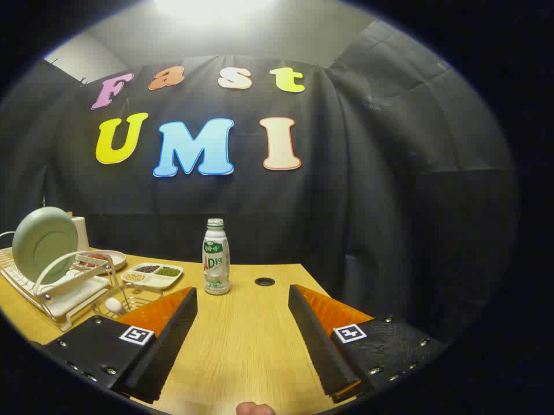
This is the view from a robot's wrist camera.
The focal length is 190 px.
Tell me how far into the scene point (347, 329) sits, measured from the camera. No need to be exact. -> Depth: 7 cm.
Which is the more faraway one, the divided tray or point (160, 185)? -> Point (160, 185) sits farther back.
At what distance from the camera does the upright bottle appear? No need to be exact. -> About 37 cm from the camera.
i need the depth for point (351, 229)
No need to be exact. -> The depth is 74 cm.
